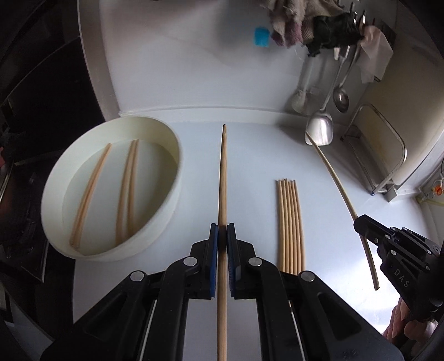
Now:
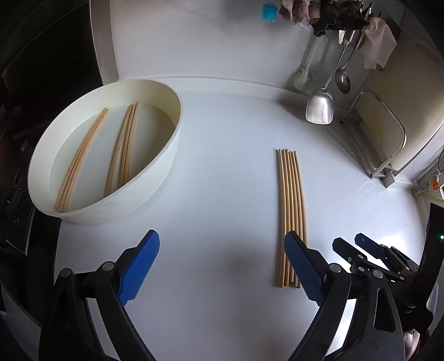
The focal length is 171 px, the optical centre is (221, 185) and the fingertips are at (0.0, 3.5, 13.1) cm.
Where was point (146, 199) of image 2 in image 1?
[154, 240]
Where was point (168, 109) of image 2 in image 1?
[168, 146]
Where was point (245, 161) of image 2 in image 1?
[245, 195]
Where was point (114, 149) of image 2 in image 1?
[121, 189]
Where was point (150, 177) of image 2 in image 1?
[157, 223]
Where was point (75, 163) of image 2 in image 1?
[84, 199]
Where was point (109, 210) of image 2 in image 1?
[122, 253]
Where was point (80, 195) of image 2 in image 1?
[93, 233]
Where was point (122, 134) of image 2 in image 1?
[127, 173]
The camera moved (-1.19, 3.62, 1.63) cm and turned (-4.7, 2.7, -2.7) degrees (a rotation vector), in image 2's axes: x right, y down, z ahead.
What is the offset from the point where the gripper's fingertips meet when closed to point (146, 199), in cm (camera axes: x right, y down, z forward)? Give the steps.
Match in image 1: (154, 240)
Lens distortion: too large to triangulate
Estimated depth ≈ 21.3 cm
Right of the camera ≈ -10.0 cm
Down from the camera ≈ 1.8 cm
Offset = (right, down, depth) - fingertips = (-10.0, 1.8, 21.3) - (0.0, 3.5, 13.1) = (-10.0, -1.7, 8.2) cm
Between the fingers? no
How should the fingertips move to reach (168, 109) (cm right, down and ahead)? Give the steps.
Match in image 1: (168, 146)
Lens distortion: too large to triangulate
Estimated depth ≈ 27.7 cm
Right of the camera ≈ -9.7 cm
Down from the camera ≈ -13.8 cm
Offset = (right, down, depth) - fingertips = (-9.7, -13.8, 27.7) - (0.0, 3.5, 13.1) = (-9.7, -17.3, 14.6) cm
Between the fingers? no
